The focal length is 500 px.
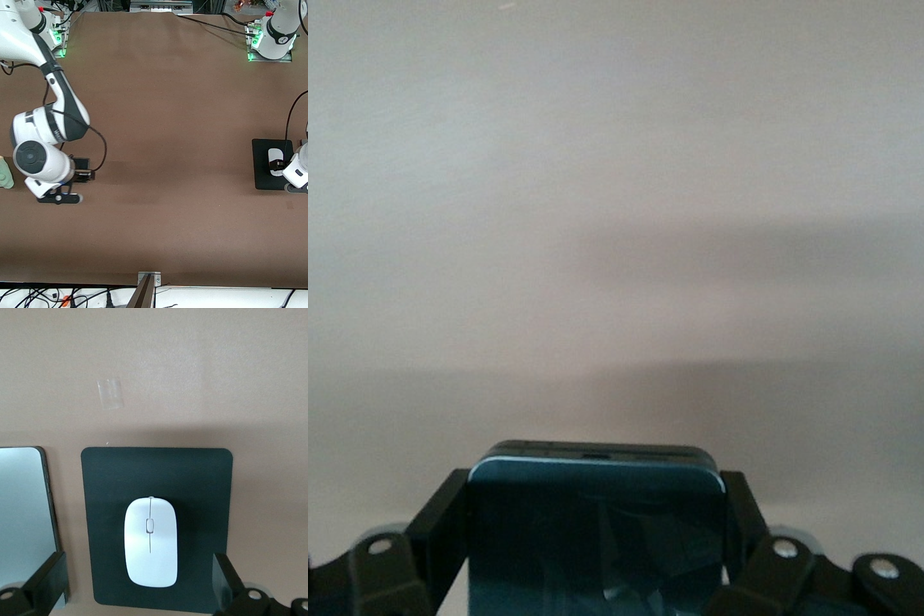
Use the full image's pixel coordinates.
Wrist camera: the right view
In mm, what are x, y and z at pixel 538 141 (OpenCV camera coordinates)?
(-39, -84, 252)

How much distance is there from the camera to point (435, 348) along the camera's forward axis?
27.9cm

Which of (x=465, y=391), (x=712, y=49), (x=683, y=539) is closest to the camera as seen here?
(x=683, y=539)

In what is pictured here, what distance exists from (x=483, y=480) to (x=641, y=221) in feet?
0.53

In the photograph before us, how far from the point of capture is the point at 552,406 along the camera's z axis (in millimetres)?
284

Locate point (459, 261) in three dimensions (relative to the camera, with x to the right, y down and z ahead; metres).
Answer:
(-0.083, -0.025, 0.267)

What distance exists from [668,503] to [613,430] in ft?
0.52

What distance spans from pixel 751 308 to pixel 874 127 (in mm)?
110

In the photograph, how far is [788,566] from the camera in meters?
0.10

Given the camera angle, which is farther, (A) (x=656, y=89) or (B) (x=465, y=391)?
(B) (x=465, y=391)

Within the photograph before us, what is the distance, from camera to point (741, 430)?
283mm

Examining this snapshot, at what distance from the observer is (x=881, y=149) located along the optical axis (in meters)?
0.25

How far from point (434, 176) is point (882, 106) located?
0.23 metres

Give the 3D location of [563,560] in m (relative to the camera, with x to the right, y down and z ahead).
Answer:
(-0.014, 0.069, 0.135)

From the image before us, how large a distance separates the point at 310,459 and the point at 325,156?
0.17 m

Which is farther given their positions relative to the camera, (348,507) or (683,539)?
(348,507)

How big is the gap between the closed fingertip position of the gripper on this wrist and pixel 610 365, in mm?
117

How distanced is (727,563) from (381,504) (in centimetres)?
24.6

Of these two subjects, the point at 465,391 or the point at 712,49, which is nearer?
the point at 712,49

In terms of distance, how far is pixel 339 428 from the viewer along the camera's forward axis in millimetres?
292

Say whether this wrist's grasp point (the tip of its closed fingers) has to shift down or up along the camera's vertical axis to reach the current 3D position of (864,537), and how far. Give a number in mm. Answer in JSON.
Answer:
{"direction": "down", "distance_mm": 80}

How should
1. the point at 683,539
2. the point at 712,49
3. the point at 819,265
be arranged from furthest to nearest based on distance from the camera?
the point at 819,265 → the point at 712,49 → the point at 683,539

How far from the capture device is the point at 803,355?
0.27 metres

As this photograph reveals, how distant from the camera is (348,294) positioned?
274 mm

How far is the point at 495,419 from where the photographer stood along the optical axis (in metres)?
0.29

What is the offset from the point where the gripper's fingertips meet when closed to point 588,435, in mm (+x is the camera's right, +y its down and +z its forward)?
(-11, 13, 124)

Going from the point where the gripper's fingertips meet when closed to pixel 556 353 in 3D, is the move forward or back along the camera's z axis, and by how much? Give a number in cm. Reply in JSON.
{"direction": "forward", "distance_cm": 11.3}
